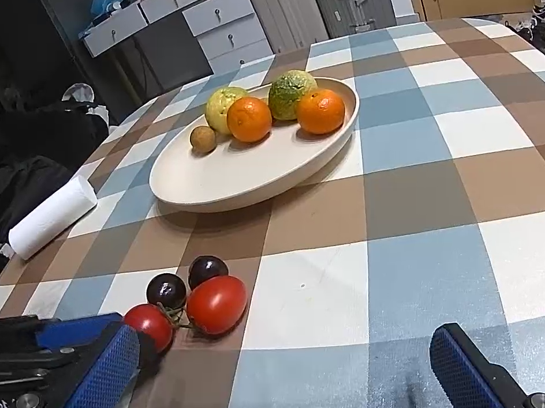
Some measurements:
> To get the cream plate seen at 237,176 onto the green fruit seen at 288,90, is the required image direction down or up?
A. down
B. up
B. up
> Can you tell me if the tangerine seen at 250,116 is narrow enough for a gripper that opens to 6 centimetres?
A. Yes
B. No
A. Yes
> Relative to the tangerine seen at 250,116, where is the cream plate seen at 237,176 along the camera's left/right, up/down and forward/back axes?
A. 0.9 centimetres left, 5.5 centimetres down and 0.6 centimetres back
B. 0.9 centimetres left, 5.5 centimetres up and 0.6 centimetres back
A. 0.9 centimetres left, 5.5 centimetres down and 0.6 centimetres back
